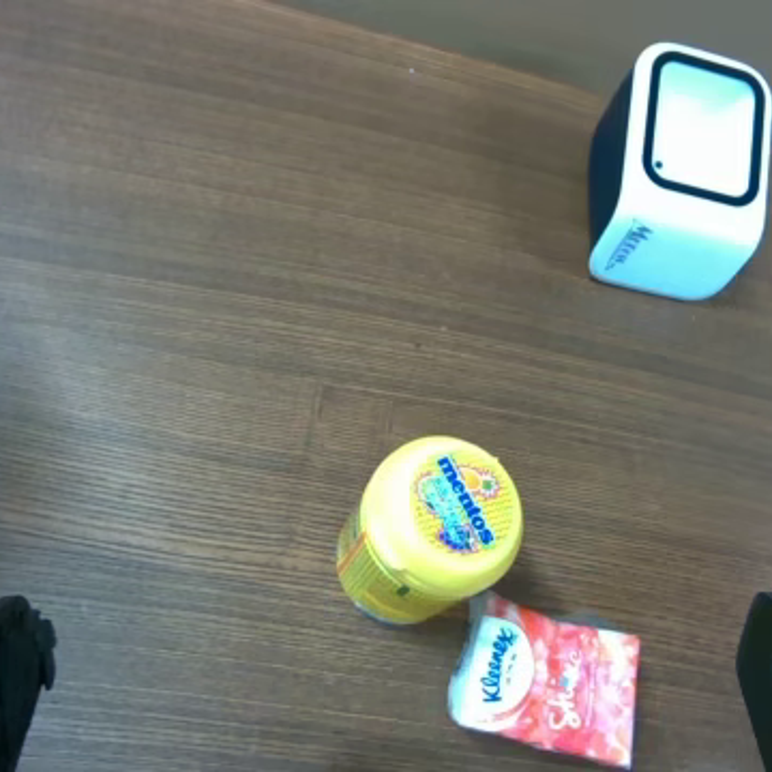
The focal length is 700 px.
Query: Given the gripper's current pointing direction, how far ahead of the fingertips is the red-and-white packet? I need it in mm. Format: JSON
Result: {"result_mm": 128}
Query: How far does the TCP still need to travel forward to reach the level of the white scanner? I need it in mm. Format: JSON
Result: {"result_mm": 343}
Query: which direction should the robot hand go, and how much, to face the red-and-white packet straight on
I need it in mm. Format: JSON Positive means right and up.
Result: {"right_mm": 61, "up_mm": -157}
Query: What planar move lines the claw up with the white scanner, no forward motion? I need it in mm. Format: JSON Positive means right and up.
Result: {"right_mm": 164, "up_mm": 33}
